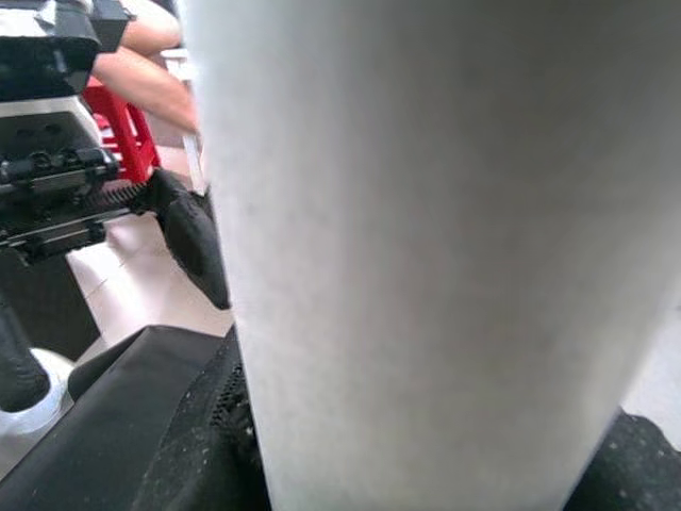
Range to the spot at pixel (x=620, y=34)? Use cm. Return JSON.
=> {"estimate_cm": 3.6}
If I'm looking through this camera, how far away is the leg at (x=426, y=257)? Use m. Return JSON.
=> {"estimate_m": 0.044}
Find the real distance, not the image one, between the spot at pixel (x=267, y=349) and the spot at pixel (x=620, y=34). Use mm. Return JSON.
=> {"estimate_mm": 51}
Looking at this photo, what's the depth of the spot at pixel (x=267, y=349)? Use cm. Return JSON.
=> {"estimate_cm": 5.7}
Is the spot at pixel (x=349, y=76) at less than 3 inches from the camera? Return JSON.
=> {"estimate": true}
